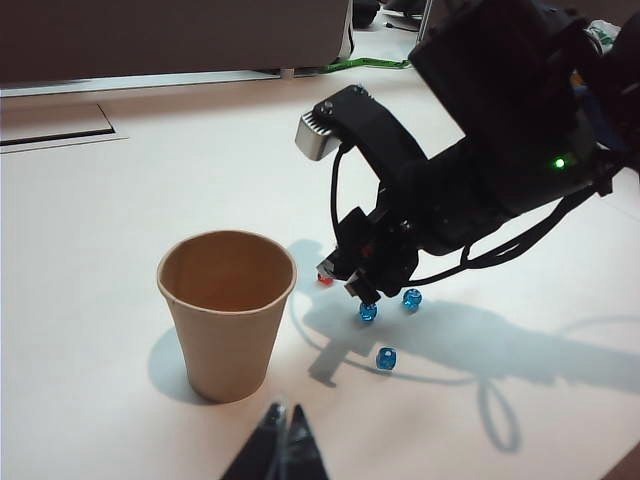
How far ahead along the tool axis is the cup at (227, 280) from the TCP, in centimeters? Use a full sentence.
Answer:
The approach-axis offset between the TCP and the cup at (227, 280) is 18.7 cm.
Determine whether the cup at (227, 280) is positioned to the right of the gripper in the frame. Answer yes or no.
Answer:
No.
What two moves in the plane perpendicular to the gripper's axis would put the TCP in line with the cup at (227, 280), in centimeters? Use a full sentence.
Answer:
The sideways and vertical offset from the gripper's axis to the cup at (227, 280) is 6.0 cm to the left and 9.0 cm down.
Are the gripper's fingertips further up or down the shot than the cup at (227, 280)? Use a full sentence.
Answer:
The gripper's fingertips are further down in the shot.
